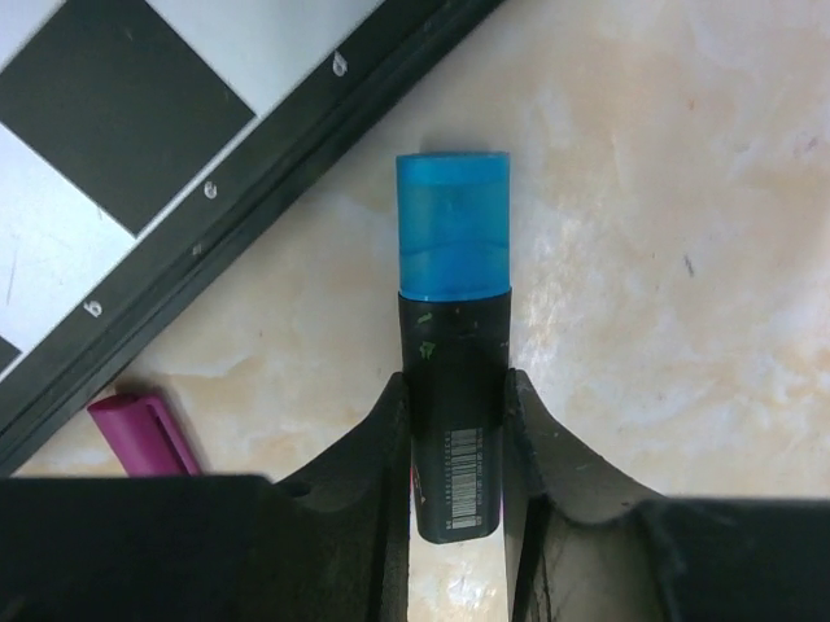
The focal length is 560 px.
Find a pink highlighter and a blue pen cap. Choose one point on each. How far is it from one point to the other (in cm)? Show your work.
Pink highlighter: at (139, 426), depth ≈ 13.7 cm
Blue pen cap: at (451, 184), depth ≈ 12.0 cm
Difference across the image ≈ 9.5 cm
Depth difference = 13.7 - 12.0 = 1.7 cm
Total distance = √(difference across the image² + depth difference²) = √(9.5² + 1.7²) = 9.7 cm
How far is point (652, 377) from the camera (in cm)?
16.3
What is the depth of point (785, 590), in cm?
3.0
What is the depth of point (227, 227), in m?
0.114
